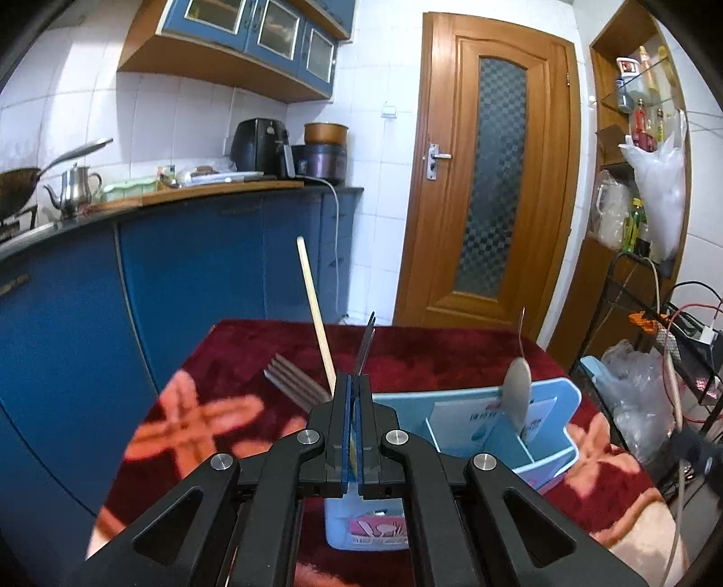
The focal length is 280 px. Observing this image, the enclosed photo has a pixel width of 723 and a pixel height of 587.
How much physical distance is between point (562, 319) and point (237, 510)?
4.925ft

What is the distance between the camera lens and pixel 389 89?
1123 millimetres

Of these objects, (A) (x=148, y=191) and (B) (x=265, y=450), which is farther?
(A) (x=148, y=191)

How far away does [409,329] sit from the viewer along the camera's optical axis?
452 mm

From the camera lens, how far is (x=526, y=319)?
1.317 meters

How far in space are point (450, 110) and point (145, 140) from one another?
131.1cm

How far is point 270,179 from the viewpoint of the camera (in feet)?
2.496

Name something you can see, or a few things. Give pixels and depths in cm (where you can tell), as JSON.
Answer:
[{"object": "metal spoon", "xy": [518, 398], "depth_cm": 14.7}, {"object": "thin flat metal utensil handle", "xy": [365, 348]}, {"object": "brown wooden door", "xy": [488, 172], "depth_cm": 110.5}, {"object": "metal fork", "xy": [294, 382], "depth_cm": 12.9}, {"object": "pale wooden chopstick", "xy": [316, 316]}]

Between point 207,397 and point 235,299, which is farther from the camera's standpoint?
point 235,299

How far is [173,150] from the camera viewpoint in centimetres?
80.7

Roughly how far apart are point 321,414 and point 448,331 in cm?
40.3

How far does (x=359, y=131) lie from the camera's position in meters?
1.284

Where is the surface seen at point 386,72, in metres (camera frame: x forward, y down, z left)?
(1.083, -1.259, -0.163)

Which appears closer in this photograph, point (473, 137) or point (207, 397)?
point (207, 397)

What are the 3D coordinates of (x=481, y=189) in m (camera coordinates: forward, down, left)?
(1.151, -0.573, -0.602)

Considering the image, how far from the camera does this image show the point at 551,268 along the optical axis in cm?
117.7

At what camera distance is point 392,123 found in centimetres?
120.8

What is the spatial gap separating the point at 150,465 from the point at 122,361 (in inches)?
16.11
